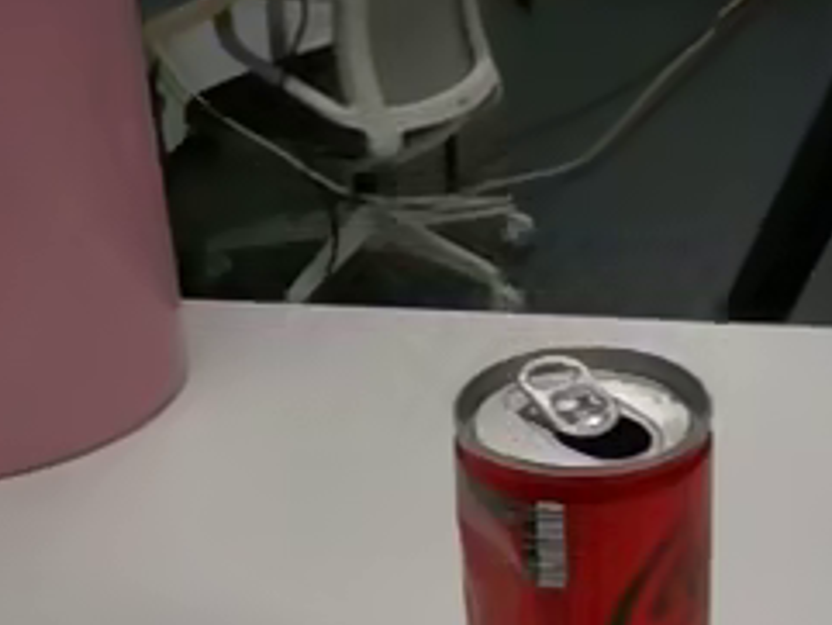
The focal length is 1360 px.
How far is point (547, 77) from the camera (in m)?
4.24
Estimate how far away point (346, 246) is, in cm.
273.4
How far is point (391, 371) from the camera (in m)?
0.53
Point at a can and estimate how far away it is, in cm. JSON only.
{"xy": [581, 512], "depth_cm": 25.7}
